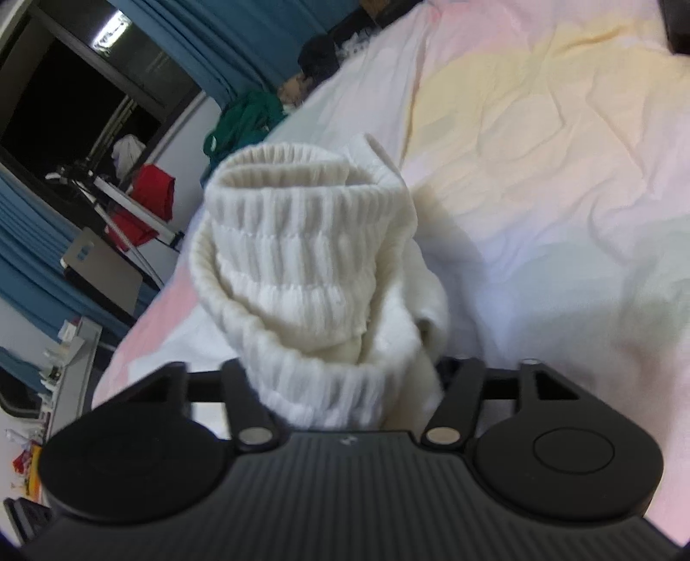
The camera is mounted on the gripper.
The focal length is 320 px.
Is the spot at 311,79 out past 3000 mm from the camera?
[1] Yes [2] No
2
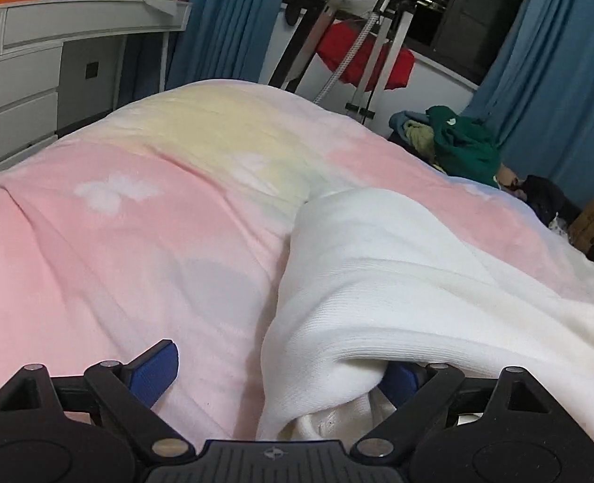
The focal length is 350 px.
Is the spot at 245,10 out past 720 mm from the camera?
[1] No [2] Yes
2
